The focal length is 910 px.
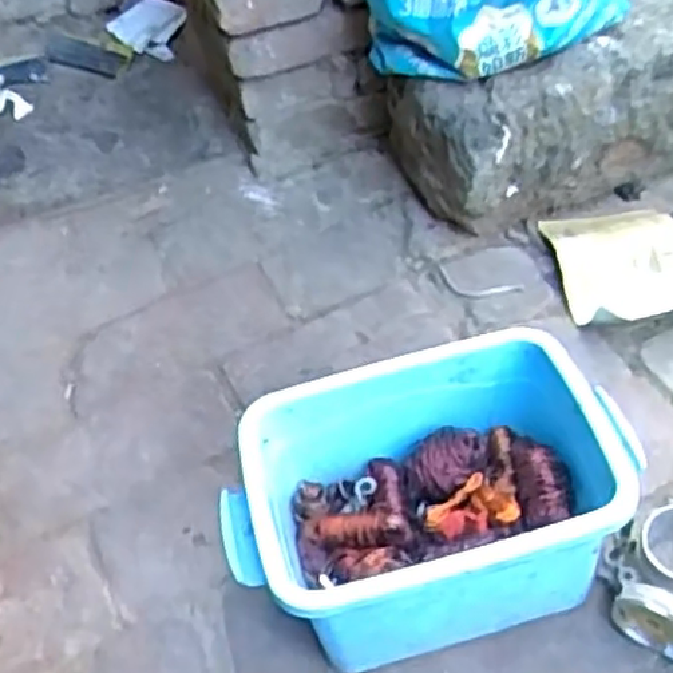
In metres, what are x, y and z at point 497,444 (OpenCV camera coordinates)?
(0.132, 0.089, 0.747)

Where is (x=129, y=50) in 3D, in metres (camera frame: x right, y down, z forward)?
(-0.290, -0.401, 1.288)

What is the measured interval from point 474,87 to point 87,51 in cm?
66.4

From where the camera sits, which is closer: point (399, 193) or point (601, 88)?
point (601, 88)

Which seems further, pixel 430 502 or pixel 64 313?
pixel 64 313

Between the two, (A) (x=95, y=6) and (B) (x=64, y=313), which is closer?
(B) (x=64, y=313)

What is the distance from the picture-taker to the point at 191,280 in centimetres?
103.5

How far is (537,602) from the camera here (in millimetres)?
688

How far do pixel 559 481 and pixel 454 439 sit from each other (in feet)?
0.305

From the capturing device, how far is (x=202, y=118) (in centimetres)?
118.6

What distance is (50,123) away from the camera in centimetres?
122.3

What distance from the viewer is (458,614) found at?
0.668m

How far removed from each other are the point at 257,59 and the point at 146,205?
0.235 meters

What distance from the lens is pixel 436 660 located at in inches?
28.00

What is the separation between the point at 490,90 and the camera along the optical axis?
2.885 ft

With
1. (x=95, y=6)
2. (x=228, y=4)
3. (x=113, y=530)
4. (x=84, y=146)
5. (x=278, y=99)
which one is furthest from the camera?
(x=95, y=6)

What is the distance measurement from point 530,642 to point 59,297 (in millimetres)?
639

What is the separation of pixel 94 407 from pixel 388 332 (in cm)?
30.7

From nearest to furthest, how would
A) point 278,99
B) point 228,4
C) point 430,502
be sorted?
point 430,502 < point 228,4 < point 278,99

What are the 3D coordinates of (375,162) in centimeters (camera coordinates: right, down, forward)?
(4.7, -20.9, 109.5)

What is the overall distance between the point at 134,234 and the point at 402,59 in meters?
0.395

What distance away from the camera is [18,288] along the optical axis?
1.057 metres

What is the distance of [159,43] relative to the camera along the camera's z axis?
1.289m
